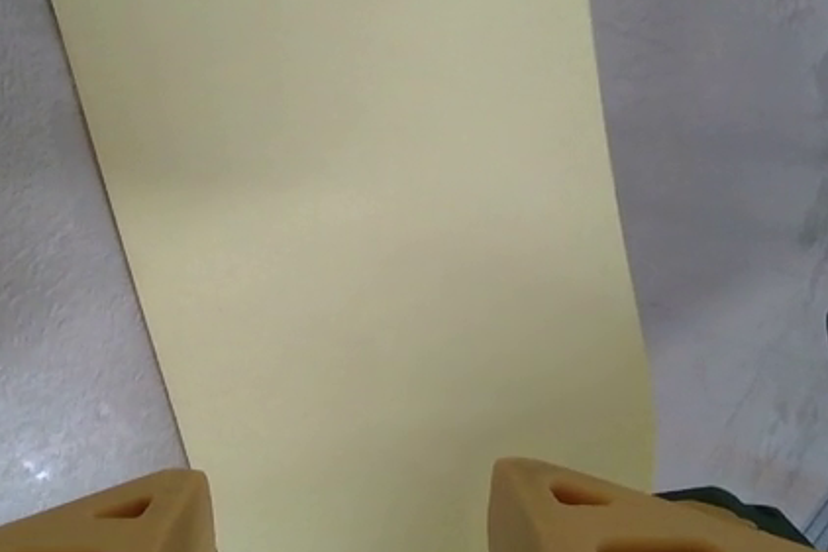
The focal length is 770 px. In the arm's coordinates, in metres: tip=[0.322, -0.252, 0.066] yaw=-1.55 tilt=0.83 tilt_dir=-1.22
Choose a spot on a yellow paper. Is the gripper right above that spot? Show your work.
Yellow paper: pixel (342, 110)
Where the gripper would land: (132, 376)
Gap right in the image: about 0.047 m
Gap up in the image: about 0.041 m
Image right, in the arm's axes = (cos(yaw), sin(yaw)) = (cos(-1.55), sin(-1.55)) = (0.021, -1.000)
Image up, in the arm's axes = (-sin(yaw), cos(yaw)) = (1.000, 0.021)
Move = gap right * image right + gap up * image up = 0.047 * (0.021, -1.000) + 0.041 * (1.000, 0.021) = (0.042, -0.046) m
Target = tip + move = (0.322, -0.252) + (0.042, -0.046) = (0.364, -0.298) m
Length of the move = sqrt(0.042^2 + (-0.046)^2) = 0.062 m
Lined up (within 0.02 m)? 0.062 >= 0.02, so no
